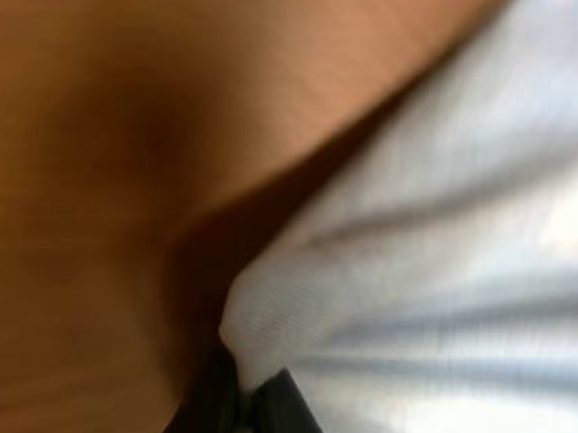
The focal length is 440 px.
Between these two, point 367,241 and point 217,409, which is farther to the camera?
point 367,241

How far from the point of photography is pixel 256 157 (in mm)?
119

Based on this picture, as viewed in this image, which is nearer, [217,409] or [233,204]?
[217,409]

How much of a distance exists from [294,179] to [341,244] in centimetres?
2.2

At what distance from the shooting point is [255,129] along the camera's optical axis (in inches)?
4.62

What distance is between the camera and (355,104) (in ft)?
0.392

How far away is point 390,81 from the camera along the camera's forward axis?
11.9 cm

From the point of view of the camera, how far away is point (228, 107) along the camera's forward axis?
11.5cm

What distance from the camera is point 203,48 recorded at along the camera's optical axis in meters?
0.110

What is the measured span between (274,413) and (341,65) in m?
0.088

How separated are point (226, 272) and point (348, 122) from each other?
0.053 metres

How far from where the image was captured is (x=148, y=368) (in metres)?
0.129

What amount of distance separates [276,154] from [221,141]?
15 millimetres

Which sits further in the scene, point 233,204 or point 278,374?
point 233,204

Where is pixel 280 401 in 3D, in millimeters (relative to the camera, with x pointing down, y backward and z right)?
(28, -67, -1)

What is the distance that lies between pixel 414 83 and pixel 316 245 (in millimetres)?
50

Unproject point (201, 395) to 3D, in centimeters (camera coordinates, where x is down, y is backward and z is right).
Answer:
(2.8, -6.8, -1.4)

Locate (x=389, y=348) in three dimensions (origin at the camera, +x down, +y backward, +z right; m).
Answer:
(0.035, -0.119, 0.026)

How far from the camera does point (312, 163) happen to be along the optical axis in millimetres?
121

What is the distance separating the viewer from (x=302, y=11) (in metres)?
0.112
